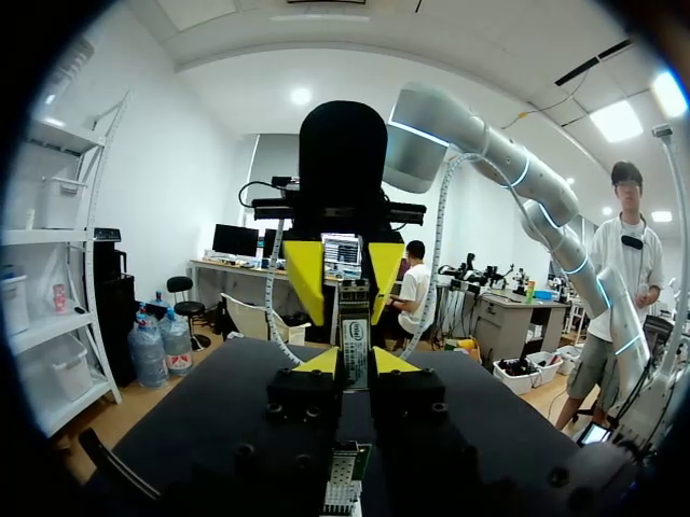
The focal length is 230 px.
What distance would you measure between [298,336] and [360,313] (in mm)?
1399

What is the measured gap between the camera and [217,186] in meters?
2.517

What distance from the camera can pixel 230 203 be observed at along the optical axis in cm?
287.2

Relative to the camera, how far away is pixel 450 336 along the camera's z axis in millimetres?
2316

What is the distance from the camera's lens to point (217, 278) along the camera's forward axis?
2810 millimetres

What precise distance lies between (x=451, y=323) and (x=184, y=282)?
2.833 metres

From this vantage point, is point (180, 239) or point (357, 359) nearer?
point (357, 359)

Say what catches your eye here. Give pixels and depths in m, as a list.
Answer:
- optical module [355, 343]: 0.100 m

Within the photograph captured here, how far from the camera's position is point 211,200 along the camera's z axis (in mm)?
2459

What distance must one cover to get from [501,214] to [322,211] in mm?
3604

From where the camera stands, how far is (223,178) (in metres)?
2.636

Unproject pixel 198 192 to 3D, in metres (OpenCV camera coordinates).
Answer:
(-1.867, -0.851, 2.142)

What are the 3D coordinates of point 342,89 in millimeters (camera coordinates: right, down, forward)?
(-126, -1658, 1700)

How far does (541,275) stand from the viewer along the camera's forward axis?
2915mm

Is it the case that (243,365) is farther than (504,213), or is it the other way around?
(504,213)

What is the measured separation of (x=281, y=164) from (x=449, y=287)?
271.1cm

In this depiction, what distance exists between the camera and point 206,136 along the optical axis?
1.966 metres

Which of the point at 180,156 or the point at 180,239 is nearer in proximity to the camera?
the point at 180,156
